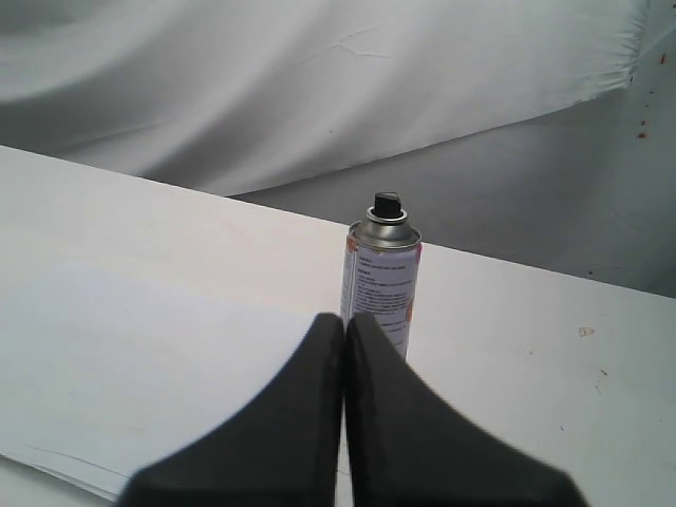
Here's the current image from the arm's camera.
**How far does the camera sit from the point at x=656, y=430 (meters)? Format: JSON**
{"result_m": 0.419}

**How far does the camera sit from the point at x=24, y=154 (meters)? Format: JSON**
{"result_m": 0.938}

**How far does the camera sit from the point at x=559, y=447 (meters)? Format: JSON**
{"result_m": 0.395}

**How far does the camera sit from the point at x=321, y=396 (meters)? Format: JSON**
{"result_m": 0.080}

